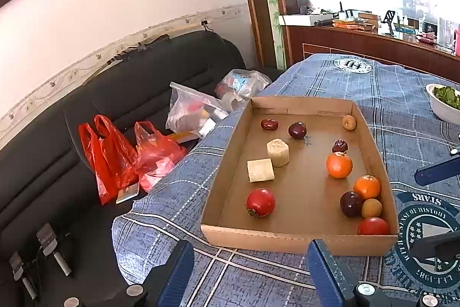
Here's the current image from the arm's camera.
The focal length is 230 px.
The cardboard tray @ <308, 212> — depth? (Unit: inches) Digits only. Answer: 10.4
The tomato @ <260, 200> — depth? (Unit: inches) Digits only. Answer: 10.0
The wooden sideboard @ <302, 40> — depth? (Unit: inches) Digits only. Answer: 42.5
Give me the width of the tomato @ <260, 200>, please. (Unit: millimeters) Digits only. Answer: 32
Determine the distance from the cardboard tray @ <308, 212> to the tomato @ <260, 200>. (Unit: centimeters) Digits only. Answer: 6.0
